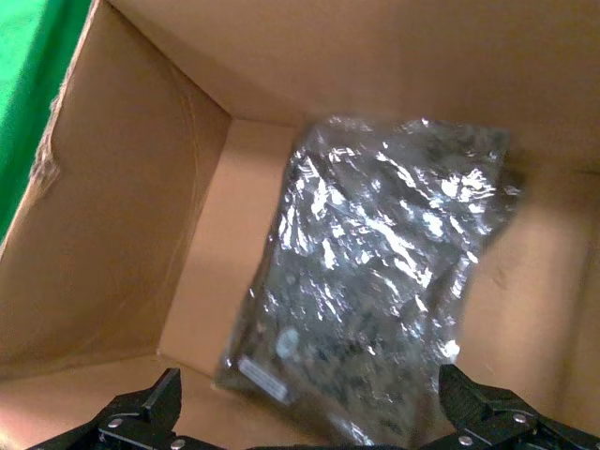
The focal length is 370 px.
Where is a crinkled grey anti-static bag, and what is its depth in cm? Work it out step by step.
Position in the image: (390, 211)
Edges: (317, 426), (425, 120)
Span in the image = √((425 - 317)² + (426 - 120)²) = 324 px
Physical span ≈ 22.6 cm
Depth = focal length · physical span / span in the image = 370 · 22.6 / 324 = 25.8 cm
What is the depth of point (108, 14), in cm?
21.8
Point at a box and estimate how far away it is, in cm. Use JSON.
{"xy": [134, 243], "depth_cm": 28.5}
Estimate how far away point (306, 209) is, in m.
0.284
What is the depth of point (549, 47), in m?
0.155
